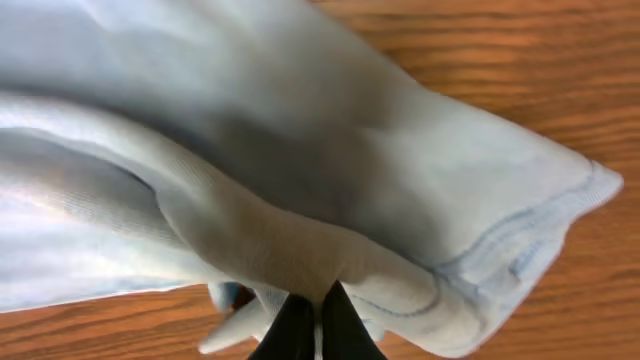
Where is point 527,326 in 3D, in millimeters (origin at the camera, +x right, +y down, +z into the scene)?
(120, 84, 183)

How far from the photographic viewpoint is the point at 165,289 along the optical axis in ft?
0.60

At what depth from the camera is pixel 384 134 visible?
13.9cm

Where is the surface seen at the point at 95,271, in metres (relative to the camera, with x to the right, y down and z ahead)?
(-0.120, 0.050, 0.174)

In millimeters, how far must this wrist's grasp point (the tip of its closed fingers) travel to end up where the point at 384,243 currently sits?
72

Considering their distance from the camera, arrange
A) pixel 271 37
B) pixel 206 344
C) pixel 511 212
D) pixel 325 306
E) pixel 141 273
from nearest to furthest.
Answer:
pixel 325 306 → pixel 271 37 → pixel 511 212 → pixel 141 273 → pixel 206 344

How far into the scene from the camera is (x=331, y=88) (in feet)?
0.43

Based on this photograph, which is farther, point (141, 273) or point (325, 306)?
point (141, 273)

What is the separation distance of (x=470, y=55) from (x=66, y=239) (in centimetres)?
21.0

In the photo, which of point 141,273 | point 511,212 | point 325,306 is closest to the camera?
point 325,306

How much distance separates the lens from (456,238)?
0.15 metres

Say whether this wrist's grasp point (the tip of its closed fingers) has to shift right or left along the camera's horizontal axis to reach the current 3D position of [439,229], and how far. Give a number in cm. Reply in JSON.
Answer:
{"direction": "right", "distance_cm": 5.8}

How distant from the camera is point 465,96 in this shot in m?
0.13

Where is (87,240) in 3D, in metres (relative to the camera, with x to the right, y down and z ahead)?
(-0.119, 0.032, 0.166)

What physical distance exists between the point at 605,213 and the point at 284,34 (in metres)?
0.17

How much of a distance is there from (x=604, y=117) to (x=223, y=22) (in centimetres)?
16.1

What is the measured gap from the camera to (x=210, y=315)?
0.19 meters

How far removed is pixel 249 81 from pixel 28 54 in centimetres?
9.0

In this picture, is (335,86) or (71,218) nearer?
(335,86)

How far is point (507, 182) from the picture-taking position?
142 mm

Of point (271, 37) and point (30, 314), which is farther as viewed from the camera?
point (30, 314)

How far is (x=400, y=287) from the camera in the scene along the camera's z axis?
155 mm

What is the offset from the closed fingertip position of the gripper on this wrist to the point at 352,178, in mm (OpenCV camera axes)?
(16, -35, 54)

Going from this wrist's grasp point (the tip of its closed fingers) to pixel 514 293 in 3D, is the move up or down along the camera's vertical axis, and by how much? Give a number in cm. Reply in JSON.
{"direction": "down", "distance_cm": 2.3}

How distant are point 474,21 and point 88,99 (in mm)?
161

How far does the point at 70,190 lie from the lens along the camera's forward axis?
0.15 meters

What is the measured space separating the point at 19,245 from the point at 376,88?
0.643ft
